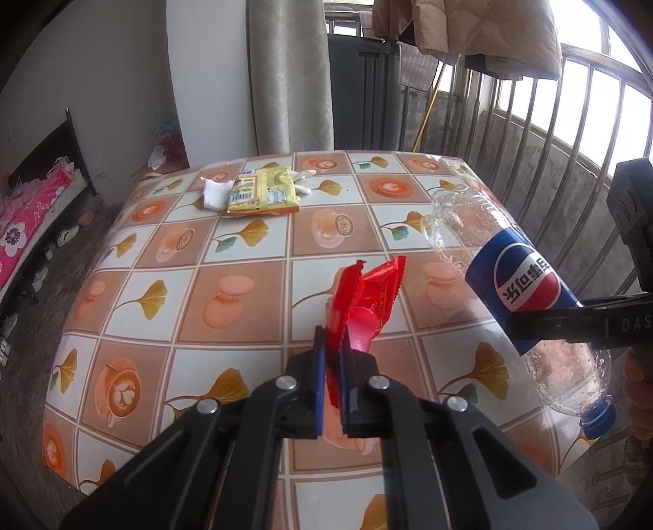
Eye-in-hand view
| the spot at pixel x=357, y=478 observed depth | 11.8 centimeters |
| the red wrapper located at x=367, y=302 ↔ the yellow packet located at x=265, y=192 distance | 23.2 centimeters |
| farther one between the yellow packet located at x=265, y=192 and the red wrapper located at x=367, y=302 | The yellow packet |
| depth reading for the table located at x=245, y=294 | 22.6 centimeters |
